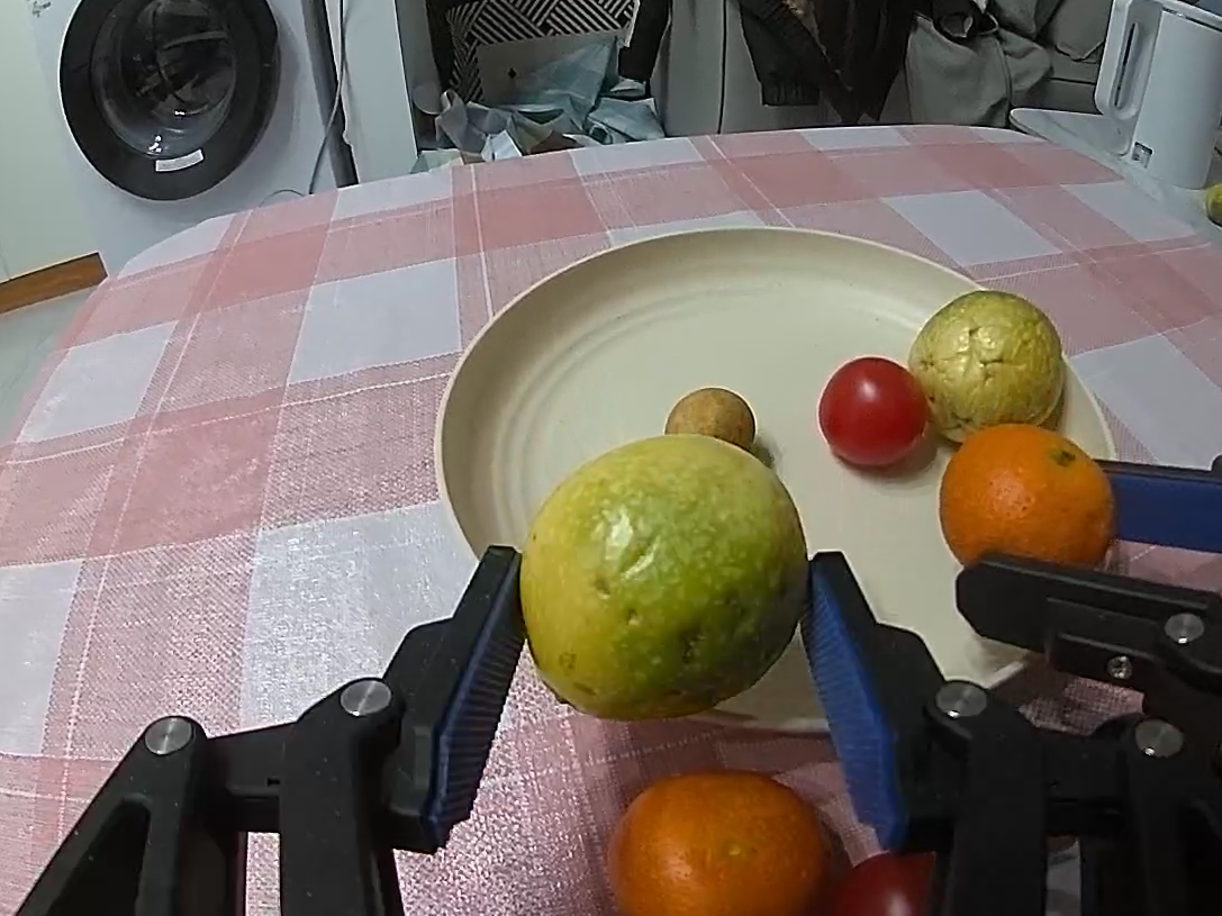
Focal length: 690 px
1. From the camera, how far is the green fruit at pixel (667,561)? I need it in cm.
About 9.1 centimeters
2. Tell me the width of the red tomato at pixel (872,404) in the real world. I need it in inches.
About 1.2 inches
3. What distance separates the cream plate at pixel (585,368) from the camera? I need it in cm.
About 23.2 centimeters
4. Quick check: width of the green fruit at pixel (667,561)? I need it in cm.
About 4.4 centimeters
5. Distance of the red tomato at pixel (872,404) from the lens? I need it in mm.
About 184 millimeters
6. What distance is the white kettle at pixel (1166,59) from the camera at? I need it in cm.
About 63.3 centimeters
